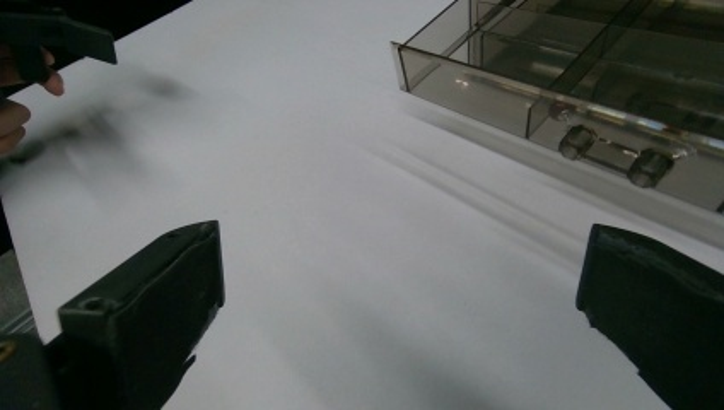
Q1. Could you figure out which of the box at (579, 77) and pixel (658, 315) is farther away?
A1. The box at (579, 77), by depth.

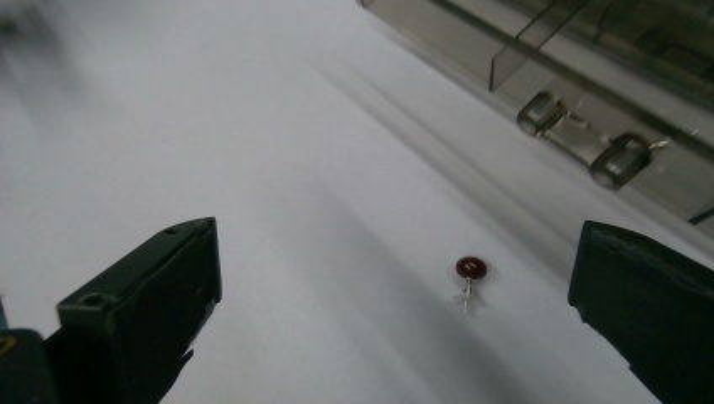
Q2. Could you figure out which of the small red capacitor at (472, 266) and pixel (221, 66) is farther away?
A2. Pixel (221, 66), by depth.

